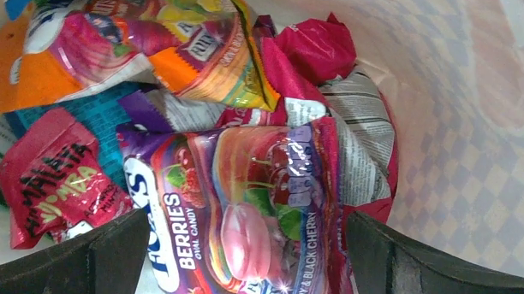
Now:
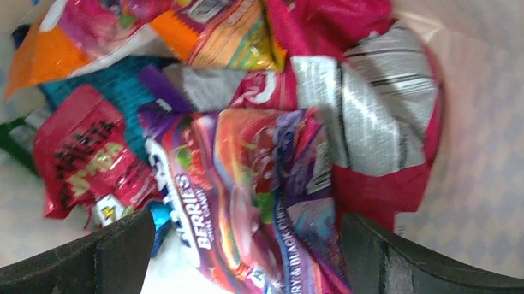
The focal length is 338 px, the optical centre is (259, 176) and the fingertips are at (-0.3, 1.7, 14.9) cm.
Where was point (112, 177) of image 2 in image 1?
[85, 202]
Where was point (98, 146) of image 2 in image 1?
[70, 170]
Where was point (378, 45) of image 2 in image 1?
[343, 88]
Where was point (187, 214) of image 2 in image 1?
[172, 233]
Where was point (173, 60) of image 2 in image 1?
[155, 86]
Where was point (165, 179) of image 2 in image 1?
[149, 199]
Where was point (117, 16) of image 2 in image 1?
[113, 45]
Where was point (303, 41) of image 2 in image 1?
[296, 85]
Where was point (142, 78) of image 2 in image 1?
[124, 102]
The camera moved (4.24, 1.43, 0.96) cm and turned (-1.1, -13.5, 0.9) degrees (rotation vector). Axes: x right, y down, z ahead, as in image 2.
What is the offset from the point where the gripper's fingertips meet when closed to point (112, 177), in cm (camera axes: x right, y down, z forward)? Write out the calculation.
In image 1: (85, 202)
Lens distortion: small
Corrected for the turn = (85, 202) rotated by (1.1, 13.5, -0.9) degrees = (177, 195)
Shift in x = 177 − 112 = 65 px
Pixels from centre = 177 − 259 = -82 px
Depth = (focal length × move right − pixels from centre × move ahead) ÷ shift = (338 × 4.24 − (-82) × 0.96) ÷ 65 = (1433.12 − (-78.72)) ÷ 65 = 1511.84 ÷ 65 = 23.3 cm
Right of the camera = (x − centre x) × depth ÷ focal length = (112 − 259) × 23.3 ÷ 338 = -10.1 cm
Down from the camera = (y − centre y) × depth ÷ focal length = (177 − 176) × 23.3 ÷ 338 = 0.1 cm
Offset = (right, down, depth) − fingertips = (-10.1, 0.1, 23.3) − (-0.3, 1.7, 14.9) = (-9.8, -1.6, 8.4) cm
Between the fingers? no
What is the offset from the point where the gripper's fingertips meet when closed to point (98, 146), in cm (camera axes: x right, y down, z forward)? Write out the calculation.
In image 1: (70, 170)
Lens distortion: small
Corrected for the turn = (70, 170) rotated by (1.1, 13.5, -0.9) degrees = (164, 166)
Shift in x = 164 − 98 = 66 px
Pixels from centre = 164 − 259 = -95 px
Depth = (focal length × move right − pixels from centre × move ahead) ÷ shift = (338 × 4.24 − (-95) × 0.96) ÷ 66 = (1433.12 − (-91.2)) ÷ 66 = 1524.32 ÷ 66 = 23.1 cm
Right of the camera ≈ -11.1 cm
Down from the camera ≈ -2.0 cm
Offset = (right, down, depth) − fingertips = (-11.1, -2.0, 23.1) − (-0.3, 1.7, 14.9) = (-10.8, -3.7, 8.2) cm
Between the fingers? no
